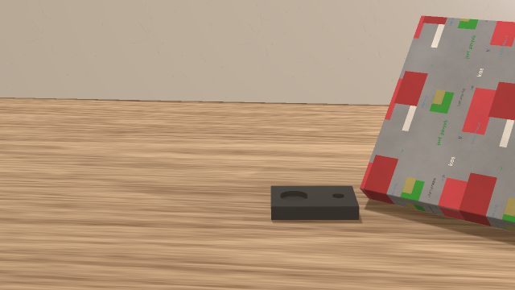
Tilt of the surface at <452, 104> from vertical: 39°
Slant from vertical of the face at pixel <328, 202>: 89°
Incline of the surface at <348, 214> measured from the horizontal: 90°
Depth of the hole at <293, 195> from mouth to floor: 0.5 cm
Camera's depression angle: 17°
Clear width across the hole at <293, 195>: 2.7 cm
